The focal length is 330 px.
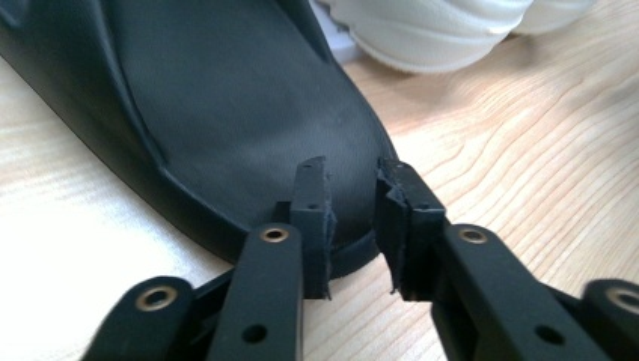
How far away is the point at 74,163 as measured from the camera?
116mm

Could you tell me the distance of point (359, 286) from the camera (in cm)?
13.1

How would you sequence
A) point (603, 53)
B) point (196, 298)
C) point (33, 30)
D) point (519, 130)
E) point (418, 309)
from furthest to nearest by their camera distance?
point (603, 53) → point (519, 130) → point (418, 309) → point (33, 30) → point (196, 298)

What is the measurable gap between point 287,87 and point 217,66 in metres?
0.031

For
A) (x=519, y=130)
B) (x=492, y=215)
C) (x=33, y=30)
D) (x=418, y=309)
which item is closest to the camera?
(x=33, y=30)

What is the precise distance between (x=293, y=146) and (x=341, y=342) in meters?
0.077

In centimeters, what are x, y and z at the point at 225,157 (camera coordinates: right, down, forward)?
(-3.3, -0.8, 11.5)

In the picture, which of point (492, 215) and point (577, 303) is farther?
point (492, 215)

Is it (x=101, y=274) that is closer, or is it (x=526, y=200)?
(x=101, y=274)

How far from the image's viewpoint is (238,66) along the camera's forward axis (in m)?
0.136

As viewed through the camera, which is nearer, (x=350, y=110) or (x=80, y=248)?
(x=80, y=248)

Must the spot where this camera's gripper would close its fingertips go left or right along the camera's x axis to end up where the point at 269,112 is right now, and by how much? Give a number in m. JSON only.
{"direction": "left", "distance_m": 0.031}

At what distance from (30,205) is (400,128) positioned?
0.156 metres

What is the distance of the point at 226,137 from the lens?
0.391 ft

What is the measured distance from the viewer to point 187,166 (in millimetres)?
105

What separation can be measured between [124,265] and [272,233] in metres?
0.067

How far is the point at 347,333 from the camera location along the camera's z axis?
12.2 centimetres

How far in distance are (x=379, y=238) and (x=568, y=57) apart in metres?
0.270

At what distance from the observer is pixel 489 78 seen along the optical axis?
0.214m

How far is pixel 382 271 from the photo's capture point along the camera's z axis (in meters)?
0.136

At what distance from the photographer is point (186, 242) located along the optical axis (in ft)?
0.384

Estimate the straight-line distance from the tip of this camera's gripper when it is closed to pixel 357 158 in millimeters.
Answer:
25

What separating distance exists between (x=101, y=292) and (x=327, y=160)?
0.090 metres

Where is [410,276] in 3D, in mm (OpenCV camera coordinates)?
(22, 23, 80)

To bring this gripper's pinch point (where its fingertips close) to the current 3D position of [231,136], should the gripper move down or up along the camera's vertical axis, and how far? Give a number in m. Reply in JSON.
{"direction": "up", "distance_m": 0.018}

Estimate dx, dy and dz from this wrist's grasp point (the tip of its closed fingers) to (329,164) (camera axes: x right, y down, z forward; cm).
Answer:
(-0.6, -0.8, 1.9)

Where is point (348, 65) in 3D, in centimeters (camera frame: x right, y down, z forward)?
(1.6, -6.3, 17.7)
